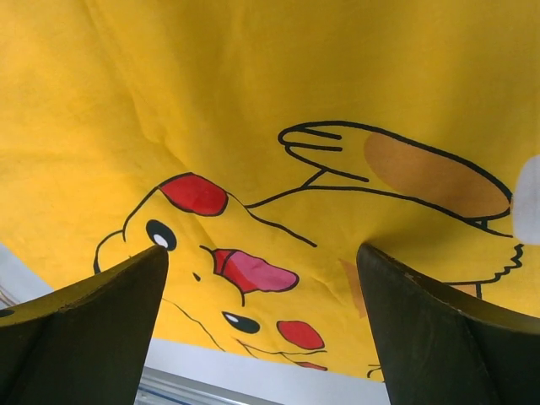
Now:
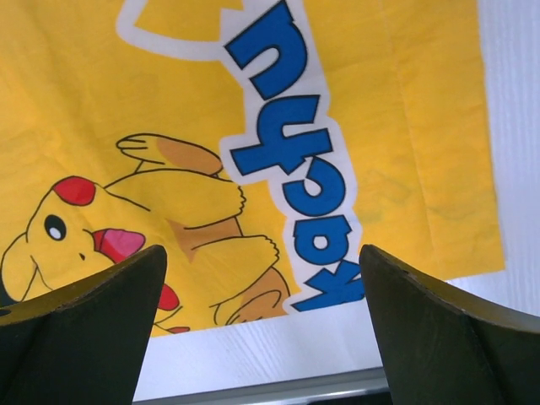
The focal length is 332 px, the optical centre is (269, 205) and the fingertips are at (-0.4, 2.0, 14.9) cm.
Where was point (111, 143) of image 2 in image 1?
[271, 134]
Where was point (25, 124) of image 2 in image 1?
[115, 83]
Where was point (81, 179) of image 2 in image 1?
[203, 180]
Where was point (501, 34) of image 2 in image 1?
out of view
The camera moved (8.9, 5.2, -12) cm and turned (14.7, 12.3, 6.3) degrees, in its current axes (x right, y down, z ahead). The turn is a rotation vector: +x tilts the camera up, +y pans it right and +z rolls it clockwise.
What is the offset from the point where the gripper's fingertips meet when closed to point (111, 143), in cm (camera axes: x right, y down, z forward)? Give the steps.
In image 1: (271, 134)
Lens distortion: small
Without the rotation = (271, 134) rotated by (-14.7, -12.3, -6.3) degrees = (196, 224)
Disparity in x = 196 − 111 = 85 px
Pixels from centre = 196 − 269 = -73 px
Depth = (focal length × move right − pixels from centre × move ahead) / disparity = (332 × 8.9 − (-73) × (-12)) / 85 = (2954.8 − 876) / 85 = 2078.8 / 85 = 24.5 cm
Right of the camera = (x − centre x) × depth / focal length = (111 − 269) × 24.5 / 332 = -11.7 cm
Down from the camera = (y − centre y) × depth / focal length = (143 − 205) × 24.5 / 332 = -4.6 cm
From the fingertips = (right, down, depth) − fingertips = (-11.7, -4.6, 24.5) − (-0.4, 2.0, 14.9) = (-11.3, -6.6, 9.6) cm
Is that point where the fingertips would close? no
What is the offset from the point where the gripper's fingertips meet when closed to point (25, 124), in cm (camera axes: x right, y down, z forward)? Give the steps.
In image 1: (115, 83)
Lens distortion: small
Without the rotation = (115, 83) rotated by (-14.7, -12.3, -6.3) degrees = (20, 186)
Disparity in y = 186 − 124 = 62 px
Pixels from centre = 186 − 205 = -19 px
Depth = (focal length × move down − pixels from centre × move ahead) / disparity = (332 × 5.2 − (-19) × (-12)) / 62 = (1726.4 − 228) / 62 = 1498.4 / 62 = 24.2 cm
Right of the camera ≈ -18.1 cm
Down from the camera ≈ -6.0 cm
From the fingertips = (right, down, depth) − fingertips = (-18.1, -6.0, 24.2) − (-0.4, 2.0, 14.9) = (-17.7, -8.0, 9.3) cm
Is that point where the fingertips would close? no
